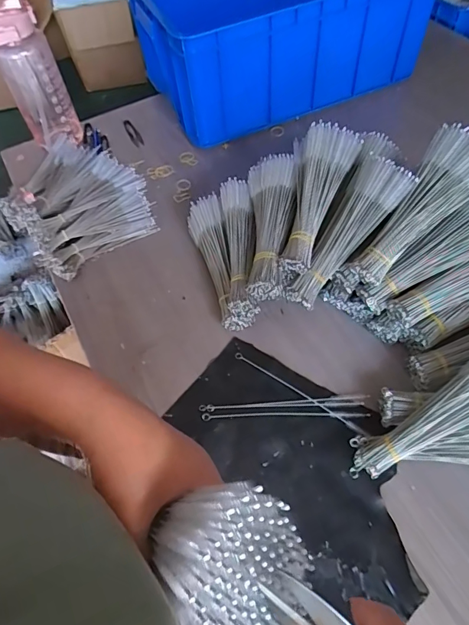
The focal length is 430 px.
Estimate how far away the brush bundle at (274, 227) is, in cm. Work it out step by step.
Opposite edges: (273, 154), (271, 299)
Physical size ≈ 22.8 cm
Size in the image = √((273 − 271)² + (299 − 154)²) = 145 px
Distance = focal length × physical size ÷ size in the image = 430 × 22.8 ÷ 145 = 67.6 cm
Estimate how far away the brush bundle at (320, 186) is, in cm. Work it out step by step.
Opposite edges: (345, 127), (282, 272)
Physical size ≈ 24.1 cm
Size in the image = √((345 − 282)² + (272 − 127)²) = 158 px
Distance = focal length × physical size ÷ size in the image = 430 × 24.1 ÷ 158 = 65.6 cm
